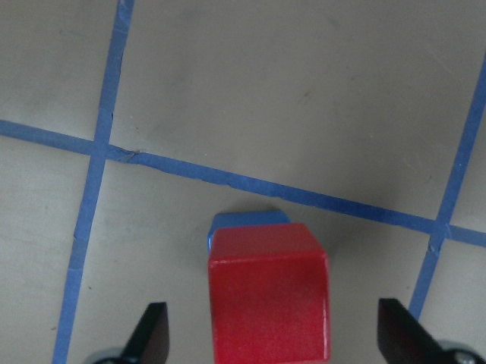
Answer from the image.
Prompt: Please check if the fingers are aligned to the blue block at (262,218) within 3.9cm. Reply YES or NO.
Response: YES.

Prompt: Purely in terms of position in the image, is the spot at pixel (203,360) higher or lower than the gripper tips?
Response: The spot at pixel (203,360) is lower in the image.

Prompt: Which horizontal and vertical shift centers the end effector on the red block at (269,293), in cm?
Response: The lateral and vertical move bringing the gripper in line with the red block at (269,293) is 0.2cm to the left and 1.4cm up.

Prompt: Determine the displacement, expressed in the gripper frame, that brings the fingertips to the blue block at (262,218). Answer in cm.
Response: In the end effector's own frame, reaching the blue block at (262,218) takes a move of 0.1cm to the left, 2.8cm up and 6.5cm forward.

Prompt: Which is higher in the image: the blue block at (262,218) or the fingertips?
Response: In the image, the blue block at (262,218) appears higher than the fingertips.

